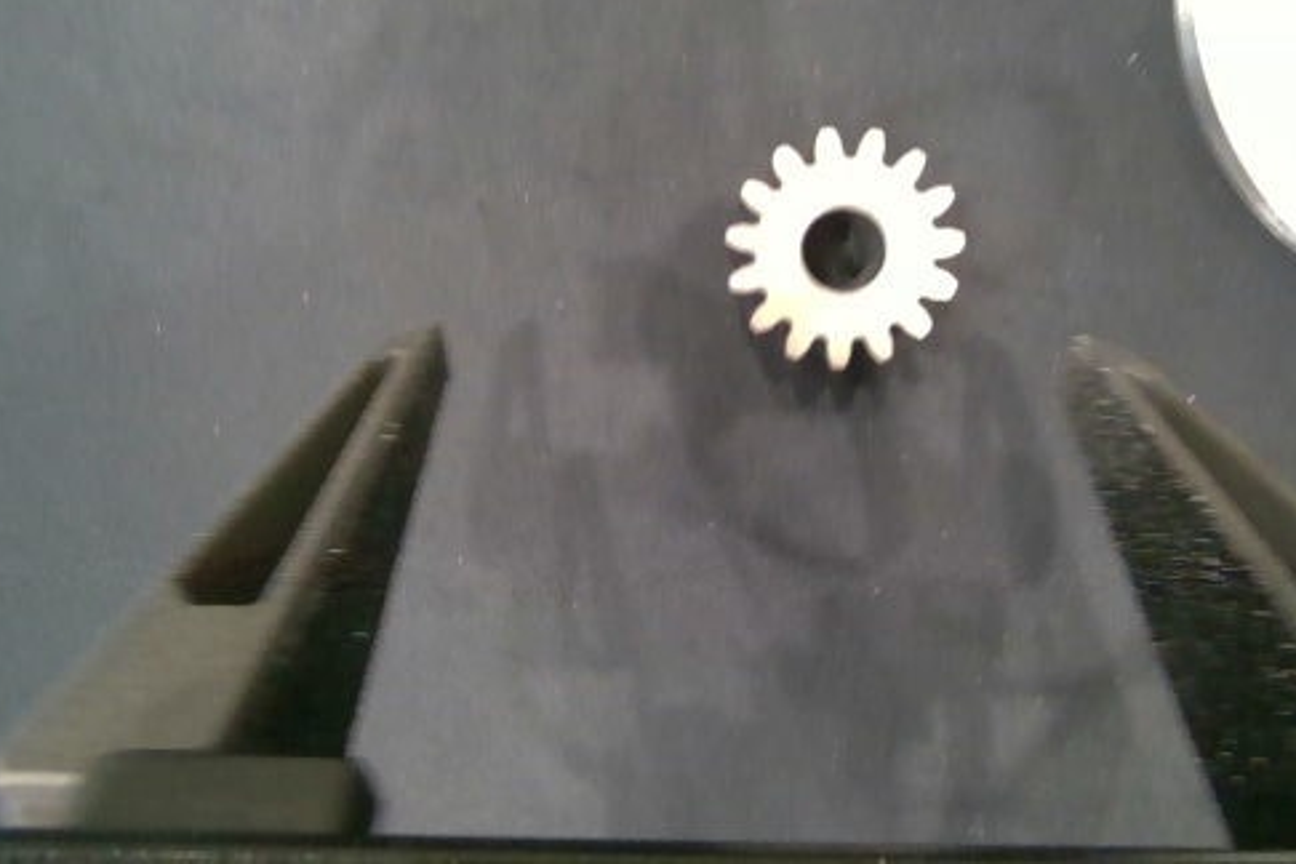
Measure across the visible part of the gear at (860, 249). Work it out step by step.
True size ≈ 4.3 cm
Edge pixels: (734, 249), (961, 249)
Size in pixels = 961 - 734 = 227 px
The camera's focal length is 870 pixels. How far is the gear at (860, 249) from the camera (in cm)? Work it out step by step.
Depth = focal length * true size / size in pixels = 870 * 4.3 / 227 = 16.5 cm
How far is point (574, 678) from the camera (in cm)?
19.6
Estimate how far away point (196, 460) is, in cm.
19.0
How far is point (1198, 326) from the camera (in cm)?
17.7
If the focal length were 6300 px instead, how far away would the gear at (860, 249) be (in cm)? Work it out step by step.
Depth = focal length * true size / size in pixels = 6300 * 4.3 / 227 = 119.3 cm
